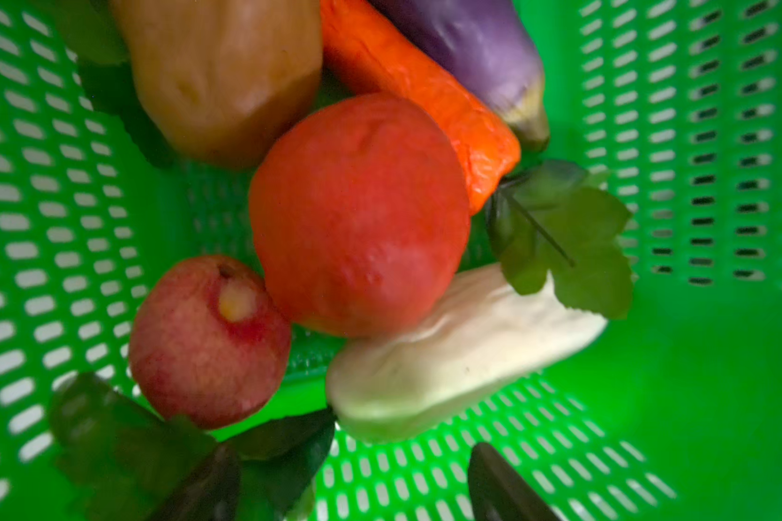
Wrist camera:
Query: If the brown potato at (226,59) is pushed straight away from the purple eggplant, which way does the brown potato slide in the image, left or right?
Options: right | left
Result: left
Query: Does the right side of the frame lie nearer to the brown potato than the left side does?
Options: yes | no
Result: no
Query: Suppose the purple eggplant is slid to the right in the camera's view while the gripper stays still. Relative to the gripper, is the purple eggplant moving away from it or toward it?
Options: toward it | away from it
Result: away from it
